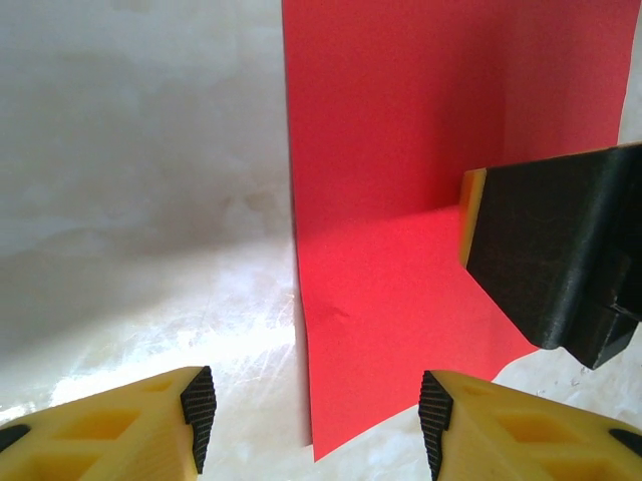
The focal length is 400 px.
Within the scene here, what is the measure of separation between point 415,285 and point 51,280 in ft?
0.42

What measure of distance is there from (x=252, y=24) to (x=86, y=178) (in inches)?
2.43

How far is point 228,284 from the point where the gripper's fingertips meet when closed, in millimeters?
47

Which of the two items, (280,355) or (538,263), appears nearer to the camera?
(538,263)

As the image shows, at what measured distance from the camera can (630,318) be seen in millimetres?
108

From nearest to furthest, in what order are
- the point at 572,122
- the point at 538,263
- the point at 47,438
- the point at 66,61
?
the point at 47,438 < the point at 66,61 < the point at 538,263 < the point at 572,122

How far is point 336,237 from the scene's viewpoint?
0.14 metres

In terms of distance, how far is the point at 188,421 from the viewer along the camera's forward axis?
77mm

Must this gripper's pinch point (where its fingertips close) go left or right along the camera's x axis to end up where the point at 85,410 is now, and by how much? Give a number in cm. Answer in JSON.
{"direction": "left", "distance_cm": 4.1}

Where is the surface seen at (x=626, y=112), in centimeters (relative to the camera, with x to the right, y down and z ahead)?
(16.9, -7.1, 21.1)

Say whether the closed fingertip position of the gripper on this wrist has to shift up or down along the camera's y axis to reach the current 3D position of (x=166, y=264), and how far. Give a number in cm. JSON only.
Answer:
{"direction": "up", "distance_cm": 2.8}

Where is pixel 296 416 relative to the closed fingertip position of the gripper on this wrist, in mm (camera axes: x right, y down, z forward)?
(-8, 31, 55)

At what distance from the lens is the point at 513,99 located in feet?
0.55

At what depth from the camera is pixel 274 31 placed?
11.4cm

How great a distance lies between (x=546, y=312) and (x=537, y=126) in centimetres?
10.4

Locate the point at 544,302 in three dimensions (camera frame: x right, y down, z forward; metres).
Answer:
(0.067, 0.017, 0.113)

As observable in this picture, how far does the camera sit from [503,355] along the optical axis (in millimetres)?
206

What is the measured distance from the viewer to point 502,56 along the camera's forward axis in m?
0.16

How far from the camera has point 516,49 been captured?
0.16 m

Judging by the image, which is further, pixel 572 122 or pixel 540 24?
pixel 572 122

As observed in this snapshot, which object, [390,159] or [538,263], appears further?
[390,159]

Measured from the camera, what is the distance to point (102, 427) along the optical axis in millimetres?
71

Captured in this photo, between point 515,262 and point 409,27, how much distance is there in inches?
3.41

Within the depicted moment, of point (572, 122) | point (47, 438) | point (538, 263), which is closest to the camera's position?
point (47, 438)

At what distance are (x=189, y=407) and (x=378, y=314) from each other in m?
0.09

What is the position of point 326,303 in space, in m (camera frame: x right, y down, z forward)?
(0.004, 0.022, 0.144)
